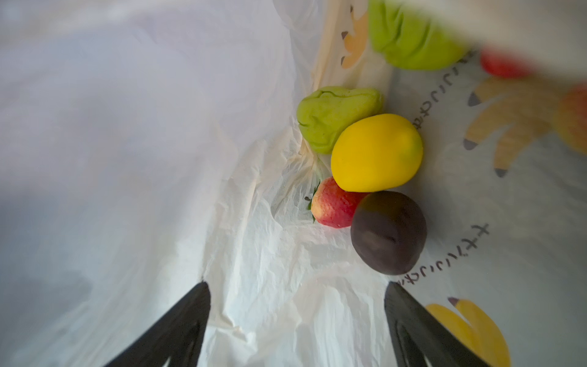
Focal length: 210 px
To narrow the gripper's gap from the smooth yellow lemon at (375,152), is a move to the left or to the right needed? -> Right.
Does the red strawberry at (331,206) show up to the right of the hand in the frame? (Y/N) -> Y.
For the gripper to avoid the smooth yellow lemon at (375,152), is the correct image-space direction down or up? -> Down.
